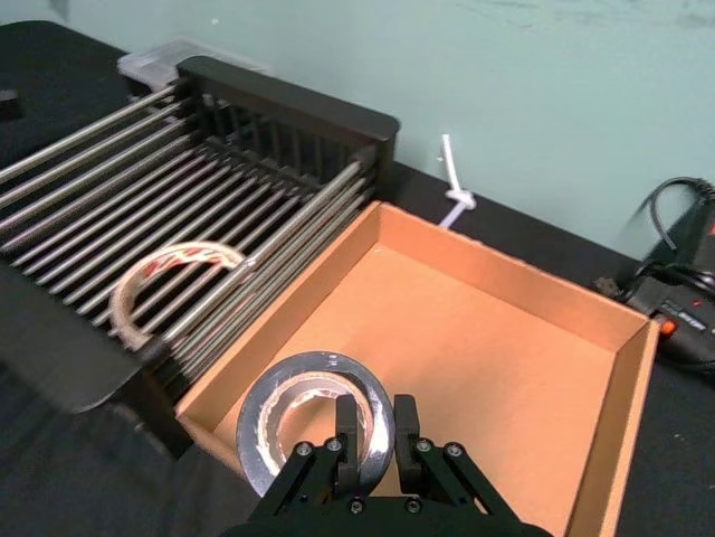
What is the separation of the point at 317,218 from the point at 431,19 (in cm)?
18.7

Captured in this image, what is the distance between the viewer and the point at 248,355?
0.252 m

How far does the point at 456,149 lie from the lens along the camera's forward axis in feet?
1.287

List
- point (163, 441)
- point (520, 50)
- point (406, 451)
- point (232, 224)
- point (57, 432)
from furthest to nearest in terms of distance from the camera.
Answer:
point (232, 224) → point (520, 50) → point (57, 432) → point (163, 441) → point (406, 451)

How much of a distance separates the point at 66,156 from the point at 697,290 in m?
0.542

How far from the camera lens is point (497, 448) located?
0.807 ft

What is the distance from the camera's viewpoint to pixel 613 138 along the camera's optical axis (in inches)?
12.19

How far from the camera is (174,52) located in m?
0.485

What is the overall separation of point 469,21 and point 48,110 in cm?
47.3

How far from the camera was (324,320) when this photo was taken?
30.3 centimetres

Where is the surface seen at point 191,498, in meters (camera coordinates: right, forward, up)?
(-0.088, 0.228, -0.117)

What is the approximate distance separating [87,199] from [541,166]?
365 millimetres

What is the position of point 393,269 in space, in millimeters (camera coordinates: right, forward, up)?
(25, 335, 5)

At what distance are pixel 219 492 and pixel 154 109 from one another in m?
0.396

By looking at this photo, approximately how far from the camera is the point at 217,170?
0.409 meters

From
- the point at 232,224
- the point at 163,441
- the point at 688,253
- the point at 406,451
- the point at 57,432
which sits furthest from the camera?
the point at 232,224

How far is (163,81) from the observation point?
445 mm

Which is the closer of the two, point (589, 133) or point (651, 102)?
point (651, 102)

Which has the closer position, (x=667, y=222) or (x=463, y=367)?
(x=463, y=367)

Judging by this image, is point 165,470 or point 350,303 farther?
point 350,303

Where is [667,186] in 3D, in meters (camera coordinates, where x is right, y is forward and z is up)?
(0.219, 0.310, 0.063)

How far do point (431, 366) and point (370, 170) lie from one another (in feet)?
0.460

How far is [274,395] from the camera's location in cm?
17.6
